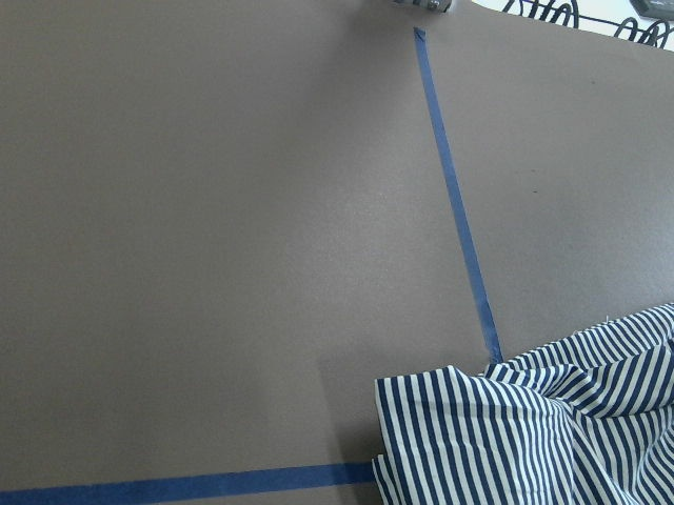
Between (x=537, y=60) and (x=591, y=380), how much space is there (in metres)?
0.31

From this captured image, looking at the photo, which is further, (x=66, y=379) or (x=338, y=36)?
(x=338, y=36)

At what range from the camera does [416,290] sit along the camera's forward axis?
309mm

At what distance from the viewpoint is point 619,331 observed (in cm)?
33.4

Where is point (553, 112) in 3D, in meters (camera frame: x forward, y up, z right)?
(0.434, 0.127, 0.191)

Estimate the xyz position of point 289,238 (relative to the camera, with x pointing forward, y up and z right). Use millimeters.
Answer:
(300, 10, -30)

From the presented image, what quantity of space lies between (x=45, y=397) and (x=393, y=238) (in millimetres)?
211

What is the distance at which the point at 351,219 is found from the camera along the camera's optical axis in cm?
31.9

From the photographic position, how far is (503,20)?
47.7 centimetres

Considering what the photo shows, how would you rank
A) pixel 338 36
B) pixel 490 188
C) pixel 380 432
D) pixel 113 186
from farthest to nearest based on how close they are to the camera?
pixel 338 36 → pixel 490 188 → pixel 113 186 → pixel 380 432

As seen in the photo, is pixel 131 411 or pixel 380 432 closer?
pixel 131 411

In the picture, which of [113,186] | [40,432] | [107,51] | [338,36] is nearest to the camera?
[40,432]

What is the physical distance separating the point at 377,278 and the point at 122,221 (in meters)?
0.15

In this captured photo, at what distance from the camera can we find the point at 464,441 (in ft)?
0.80

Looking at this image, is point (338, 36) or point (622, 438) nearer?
point (622, 438)

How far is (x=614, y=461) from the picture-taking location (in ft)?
0.94

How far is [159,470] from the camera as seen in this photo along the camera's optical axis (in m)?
0.23

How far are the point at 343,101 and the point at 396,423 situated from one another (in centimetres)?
23.5

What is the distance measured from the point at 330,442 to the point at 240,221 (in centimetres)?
13.6

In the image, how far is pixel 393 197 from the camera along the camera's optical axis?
13.31 inches

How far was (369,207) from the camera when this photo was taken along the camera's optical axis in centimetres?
32.8

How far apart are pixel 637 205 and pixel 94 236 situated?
16.19 inches

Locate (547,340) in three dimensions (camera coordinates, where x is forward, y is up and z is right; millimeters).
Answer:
(322, -56, 138)
